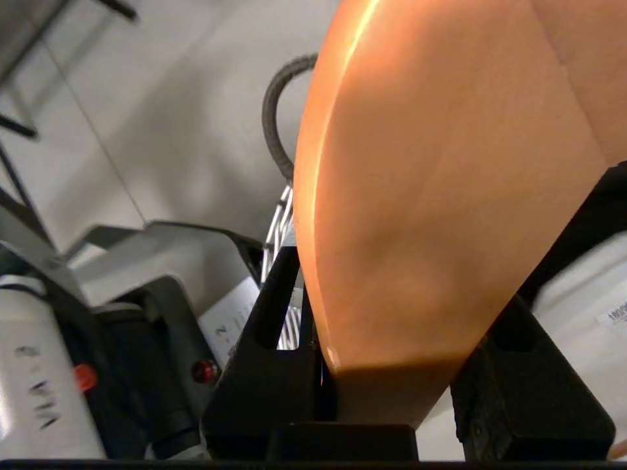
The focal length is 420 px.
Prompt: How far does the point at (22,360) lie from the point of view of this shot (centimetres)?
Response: 30.9 centimetres

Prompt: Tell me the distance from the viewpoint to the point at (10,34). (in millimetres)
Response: 1261 millimetres

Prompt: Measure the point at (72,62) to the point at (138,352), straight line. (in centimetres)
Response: 98.4 centimetres

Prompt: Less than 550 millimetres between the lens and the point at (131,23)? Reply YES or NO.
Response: NO

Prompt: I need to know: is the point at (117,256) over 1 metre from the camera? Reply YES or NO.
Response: NO

